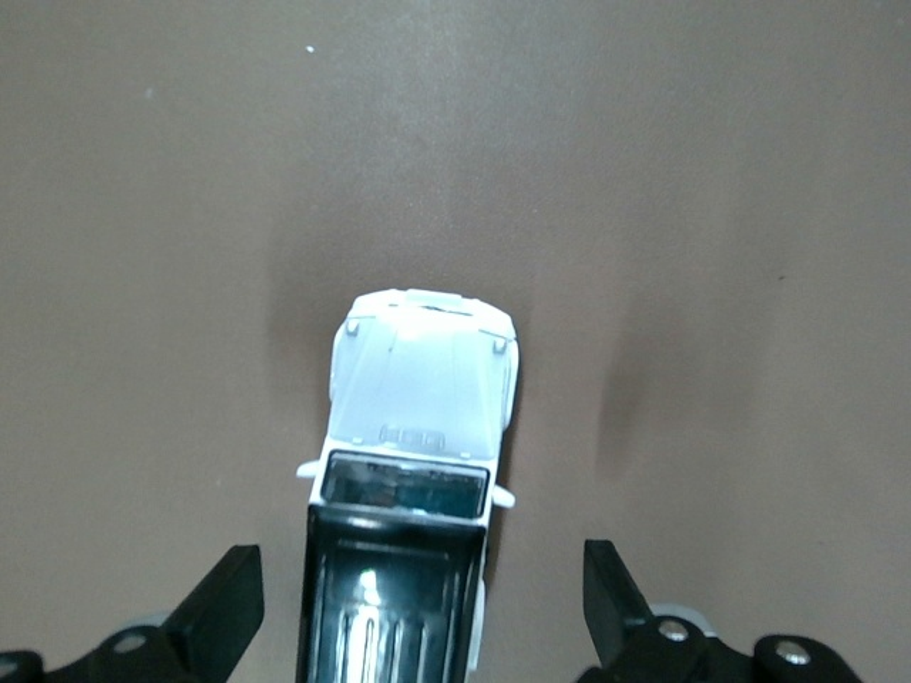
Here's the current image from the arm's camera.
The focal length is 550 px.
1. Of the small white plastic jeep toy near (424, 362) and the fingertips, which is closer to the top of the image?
the small white plastic jeep toy near (424, 362)
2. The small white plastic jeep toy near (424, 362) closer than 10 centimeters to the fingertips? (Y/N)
Y
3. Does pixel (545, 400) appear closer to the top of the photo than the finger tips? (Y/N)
Y
